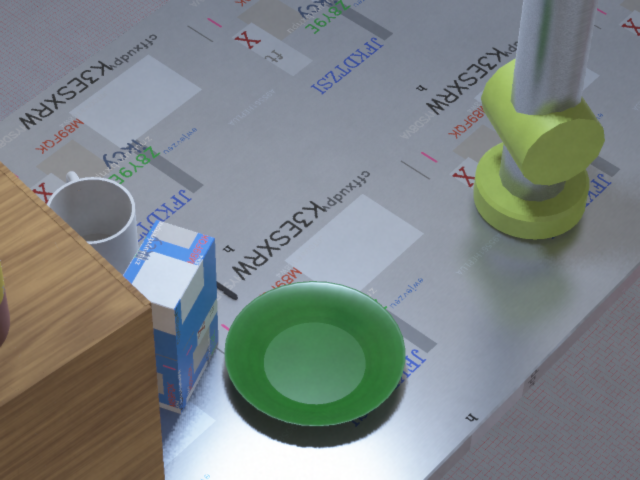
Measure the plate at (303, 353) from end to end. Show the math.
Actual span ~ 17.6 cm
Edges: (224, 353), (405, 353)
Span in the image = 405 - 224 = 181 px
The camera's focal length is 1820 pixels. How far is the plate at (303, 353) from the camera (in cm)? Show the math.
Distance from the camera = focal length * actual span / span in the image = 1820 * 17.6 / 181 = 177.0 cm
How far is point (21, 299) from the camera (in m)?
1.39
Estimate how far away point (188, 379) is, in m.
1.73
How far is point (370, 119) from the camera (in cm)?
200.5
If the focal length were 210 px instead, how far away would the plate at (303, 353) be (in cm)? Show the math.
Distance from the camera = focal length * actual span / span in the image = 210 * 17.6 / 181 = 20.4 cm
